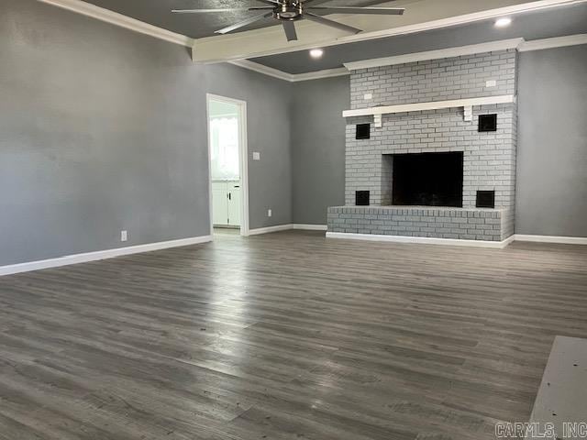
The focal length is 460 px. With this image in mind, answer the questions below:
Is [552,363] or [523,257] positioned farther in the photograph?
[523,257]

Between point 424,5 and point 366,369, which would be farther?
point 424,5

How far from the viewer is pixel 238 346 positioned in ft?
7.88

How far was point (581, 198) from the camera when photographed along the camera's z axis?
609cm

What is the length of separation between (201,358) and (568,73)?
616 cm

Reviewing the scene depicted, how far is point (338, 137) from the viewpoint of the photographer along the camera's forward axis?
310 inches

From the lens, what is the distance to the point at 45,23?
182 inches

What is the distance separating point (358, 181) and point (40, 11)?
475 cm

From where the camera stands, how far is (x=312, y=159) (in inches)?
323

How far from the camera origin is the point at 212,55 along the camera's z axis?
613cm

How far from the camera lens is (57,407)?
175cm

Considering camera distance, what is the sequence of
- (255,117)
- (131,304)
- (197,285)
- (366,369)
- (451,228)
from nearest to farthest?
(366,369) < (131,304) < (197,285) < (451,228) < (255,117)

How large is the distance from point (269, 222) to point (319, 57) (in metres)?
2.85

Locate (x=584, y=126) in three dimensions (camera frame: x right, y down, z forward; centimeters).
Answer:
(383, -122, 600)

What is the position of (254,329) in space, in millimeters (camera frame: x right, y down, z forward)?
(-229, 643, 2678)

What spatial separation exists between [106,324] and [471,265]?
3489mm

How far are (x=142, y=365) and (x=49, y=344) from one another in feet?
2.17

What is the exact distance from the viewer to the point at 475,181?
6.43 meters

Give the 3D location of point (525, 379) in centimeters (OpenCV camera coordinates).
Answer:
(100, 69, 197)

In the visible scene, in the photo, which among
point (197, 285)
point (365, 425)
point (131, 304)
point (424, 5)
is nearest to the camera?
point (365, 425)

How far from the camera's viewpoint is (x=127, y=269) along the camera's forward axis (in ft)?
14.9

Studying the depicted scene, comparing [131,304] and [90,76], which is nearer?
[131,304]

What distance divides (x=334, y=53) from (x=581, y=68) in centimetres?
326
